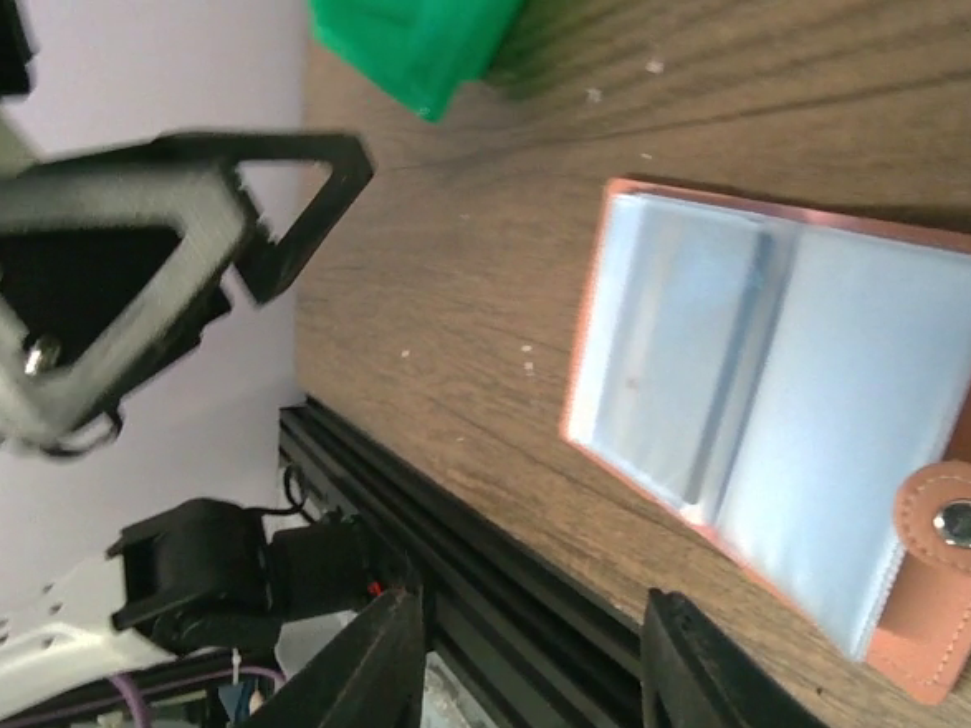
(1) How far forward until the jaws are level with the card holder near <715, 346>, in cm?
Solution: Around 11.1 cm forward.
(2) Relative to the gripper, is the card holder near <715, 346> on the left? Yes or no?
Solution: no
